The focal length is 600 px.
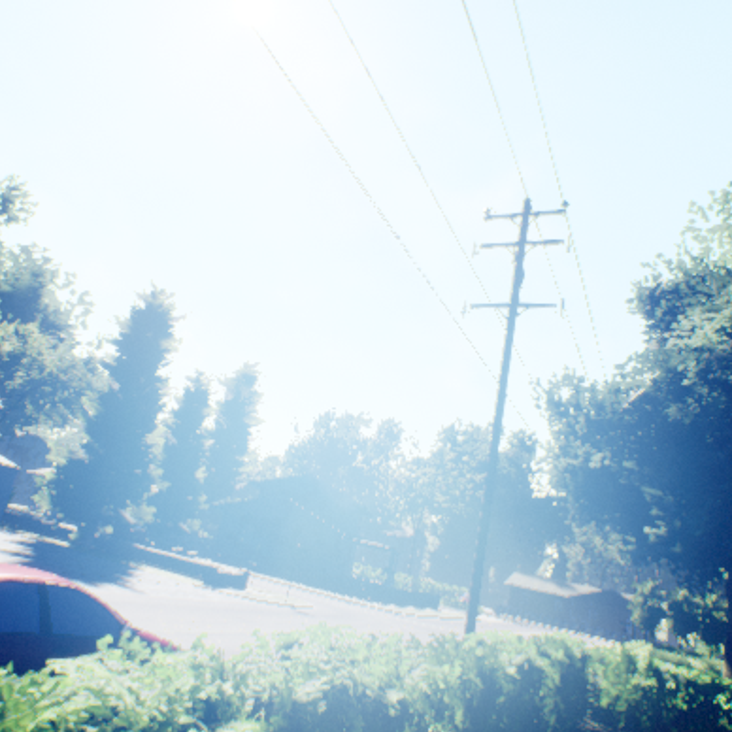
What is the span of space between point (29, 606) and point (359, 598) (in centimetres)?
3952

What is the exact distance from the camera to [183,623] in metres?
15.8

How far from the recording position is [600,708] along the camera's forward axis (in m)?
16.6

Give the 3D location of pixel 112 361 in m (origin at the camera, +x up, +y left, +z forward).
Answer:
(0.26, 15.71, 36.38)

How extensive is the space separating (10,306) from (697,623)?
8057cm

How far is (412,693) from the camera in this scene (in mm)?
4755

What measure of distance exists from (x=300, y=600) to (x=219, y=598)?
7.75 meters

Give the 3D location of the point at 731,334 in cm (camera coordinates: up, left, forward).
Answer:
(125, -1466, 2520)

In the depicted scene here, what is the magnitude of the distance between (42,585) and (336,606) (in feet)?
94.7

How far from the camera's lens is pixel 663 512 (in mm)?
33220

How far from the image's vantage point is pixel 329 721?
12.3 feet

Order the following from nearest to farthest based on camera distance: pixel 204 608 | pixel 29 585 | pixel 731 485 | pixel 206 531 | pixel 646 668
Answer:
pixel 29 585 < pixel 646 668 < pixel 204 608 < pixel 731 485 < pixel 206 531

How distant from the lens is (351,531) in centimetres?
6484

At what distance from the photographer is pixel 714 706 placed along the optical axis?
570 inches

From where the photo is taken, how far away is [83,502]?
3210cm

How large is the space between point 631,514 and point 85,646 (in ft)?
101

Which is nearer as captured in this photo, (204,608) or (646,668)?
(646,668)

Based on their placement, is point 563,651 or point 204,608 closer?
point 563,651

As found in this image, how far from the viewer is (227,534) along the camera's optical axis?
5327cm

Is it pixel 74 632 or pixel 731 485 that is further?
pixel 731 485

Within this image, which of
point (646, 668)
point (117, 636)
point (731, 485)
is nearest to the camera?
point (117, 636)

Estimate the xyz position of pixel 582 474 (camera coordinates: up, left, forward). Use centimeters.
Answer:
(-606, -1192, 3443)

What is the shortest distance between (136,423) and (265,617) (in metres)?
18.0
